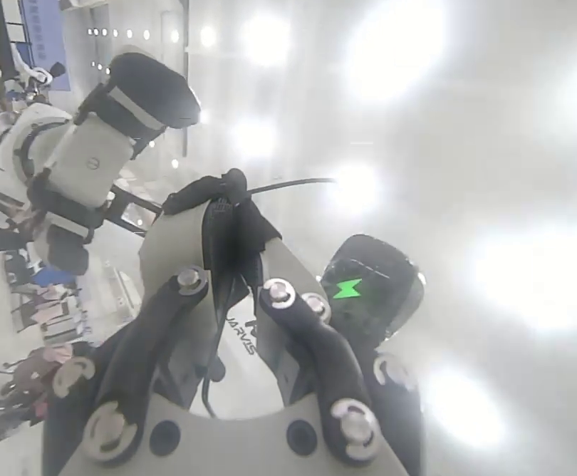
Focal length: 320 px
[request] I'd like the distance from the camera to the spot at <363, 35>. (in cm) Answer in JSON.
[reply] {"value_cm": 411.7}
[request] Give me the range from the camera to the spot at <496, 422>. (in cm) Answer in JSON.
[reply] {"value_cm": 415.8}
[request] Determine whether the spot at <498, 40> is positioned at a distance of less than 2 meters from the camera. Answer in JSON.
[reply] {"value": false}
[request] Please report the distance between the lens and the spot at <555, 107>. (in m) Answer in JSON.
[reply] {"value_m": 3.318}
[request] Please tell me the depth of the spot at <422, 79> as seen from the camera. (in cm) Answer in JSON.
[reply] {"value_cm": 386.3}
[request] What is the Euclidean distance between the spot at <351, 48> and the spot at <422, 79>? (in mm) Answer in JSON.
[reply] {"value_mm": 1050}
